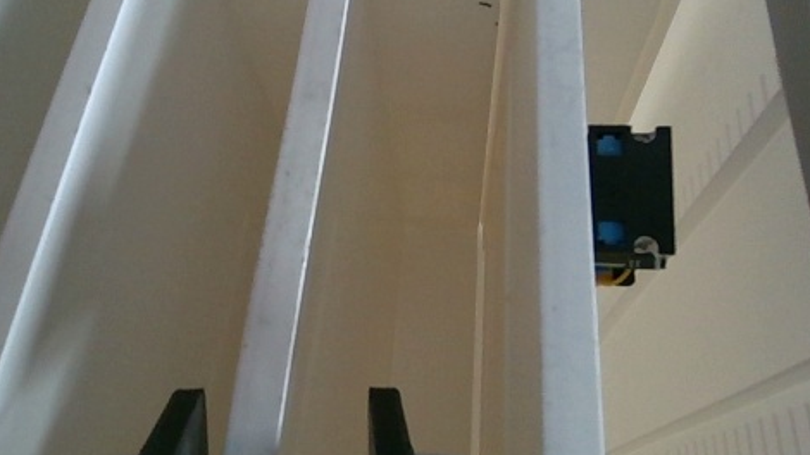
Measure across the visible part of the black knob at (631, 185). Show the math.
Real size ~ 3.6 cm
Edges: (629, 126), (636, 270)
Apparent size = sqrt((636 - 629)**2 + (270 - 126)**2) = 144 px
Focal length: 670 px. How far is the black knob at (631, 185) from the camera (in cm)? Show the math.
Distance from the camera = focal length * real size / apparent size = 670 * 3.6 / 144 = 16.8 cm
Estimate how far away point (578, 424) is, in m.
0.133
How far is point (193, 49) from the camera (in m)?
0.249
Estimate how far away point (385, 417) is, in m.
0.143
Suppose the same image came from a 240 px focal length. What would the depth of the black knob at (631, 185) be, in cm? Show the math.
Distance from the camera = focal length * real size / apparent size = 240 * 3.6 / 144 = 6.0 cm
